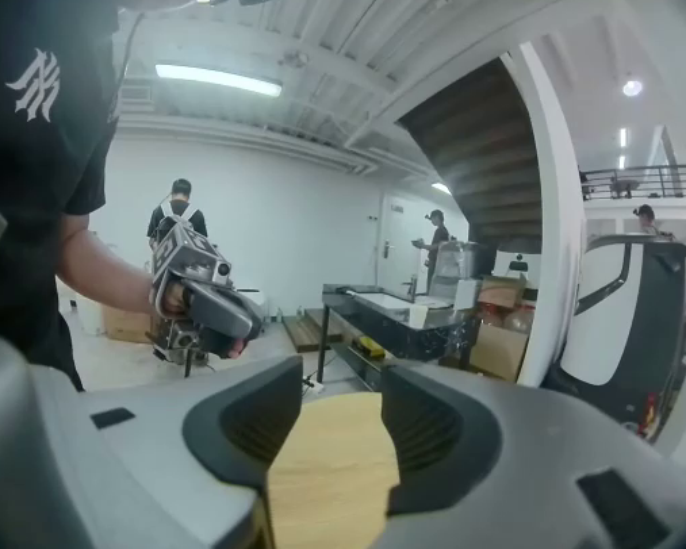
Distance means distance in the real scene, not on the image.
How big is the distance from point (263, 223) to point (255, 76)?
1.837 metres

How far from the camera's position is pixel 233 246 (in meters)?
2.626

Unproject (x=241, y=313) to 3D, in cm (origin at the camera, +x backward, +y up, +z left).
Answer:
(-19.4, -3.9, 10.1)

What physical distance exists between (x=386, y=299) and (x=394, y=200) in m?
2.930

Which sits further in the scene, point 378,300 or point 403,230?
point 403,230

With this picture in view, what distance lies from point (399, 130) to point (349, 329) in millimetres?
2437

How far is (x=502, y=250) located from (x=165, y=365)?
3119 millimetres

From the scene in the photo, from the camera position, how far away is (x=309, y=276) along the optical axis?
10.348 ft

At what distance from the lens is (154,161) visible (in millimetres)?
1987

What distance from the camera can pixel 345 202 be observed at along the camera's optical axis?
327.7 centimetres

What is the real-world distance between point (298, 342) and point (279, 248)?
54.83 inches

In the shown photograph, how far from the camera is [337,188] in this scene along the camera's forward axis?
3190 millimetres

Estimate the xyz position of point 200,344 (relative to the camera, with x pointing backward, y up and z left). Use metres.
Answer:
(-0.229, -0.091, 0.181)

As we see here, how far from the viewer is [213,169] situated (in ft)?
7.755

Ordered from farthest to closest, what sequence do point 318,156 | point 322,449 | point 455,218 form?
1. point 455,218
2. point 318,156
3. point 322,449

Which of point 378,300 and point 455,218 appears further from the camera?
point 455,218

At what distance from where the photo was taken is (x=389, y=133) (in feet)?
7.121

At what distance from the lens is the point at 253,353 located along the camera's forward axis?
200.7 centimetres

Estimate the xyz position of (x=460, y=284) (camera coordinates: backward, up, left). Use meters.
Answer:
(-1.680, -0.096, -1.025)

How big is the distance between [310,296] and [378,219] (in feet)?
5.847

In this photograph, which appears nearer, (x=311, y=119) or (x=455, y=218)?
(x=311, y=119)

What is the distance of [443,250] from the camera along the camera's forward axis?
2272 millimetres

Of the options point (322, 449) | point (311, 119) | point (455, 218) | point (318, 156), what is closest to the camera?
point (322, 449)
